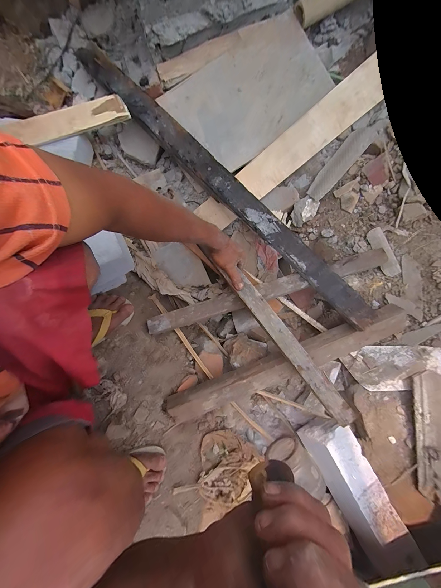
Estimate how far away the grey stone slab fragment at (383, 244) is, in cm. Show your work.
Edge pixels: (372, 229), (395, 276)
True span ~ 13.5 cm
Span in the image = sqrt((395 - 372)**2 + (276 - 229)**2) = 52 px
Focal length ~ 220 px
Depth = focal length * true span / span in the image = 220 * 13.5 / 52 = 57.1 cm
